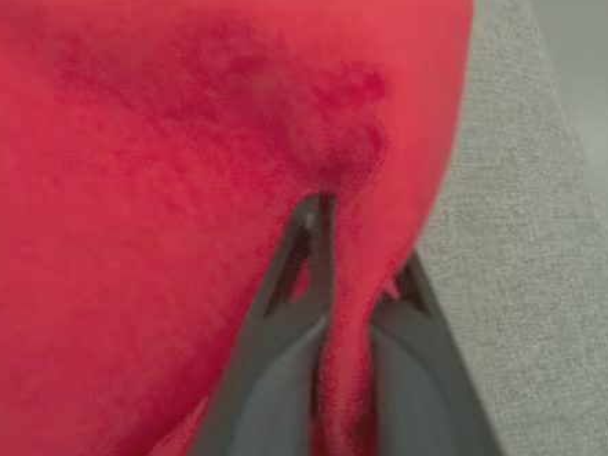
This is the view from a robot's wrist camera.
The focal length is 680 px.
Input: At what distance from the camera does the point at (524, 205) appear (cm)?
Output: 24.6 cm, roughly.
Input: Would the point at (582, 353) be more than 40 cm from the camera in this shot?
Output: no
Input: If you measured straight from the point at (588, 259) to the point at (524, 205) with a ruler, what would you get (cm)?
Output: I get 3.0 cm.
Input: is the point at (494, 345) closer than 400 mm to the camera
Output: yes
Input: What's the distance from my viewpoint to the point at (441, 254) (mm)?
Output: Roughly 228 mm from the viewpoint.
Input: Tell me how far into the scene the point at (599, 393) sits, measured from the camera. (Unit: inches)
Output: 8.9 in from the camera.
